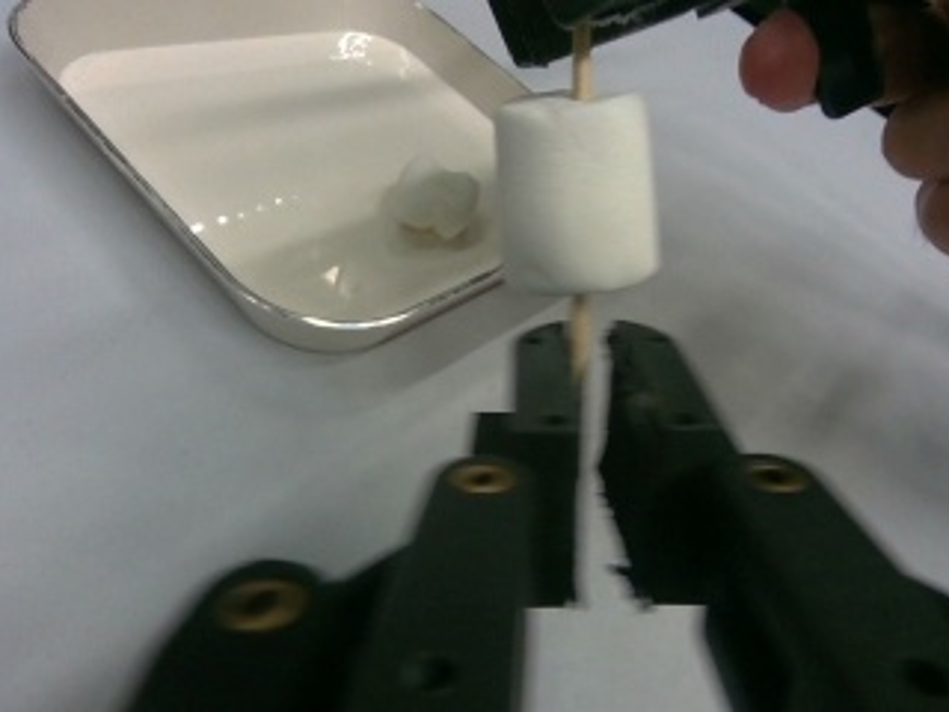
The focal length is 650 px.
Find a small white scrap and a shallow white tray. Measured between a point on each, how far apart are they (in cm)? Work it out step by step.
Small white scrap: at (434, 197), depth: about 20.0 cm
Shallow white tray: at (259, 105), depth: about 21.7 cm
Offset across the image: about 7.1 cm
Depth offset = 21.7 - 20.0 = 1.7 cm
Distance = sqrt(offset across the image^2 + depth offset^2) = sqrt(7.1^2 + 1.7^2) = 7.3 cm
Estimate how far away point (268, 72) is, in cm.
22.9
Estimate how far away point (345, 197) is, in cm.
20.3
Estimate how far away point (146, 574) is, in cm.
12.1
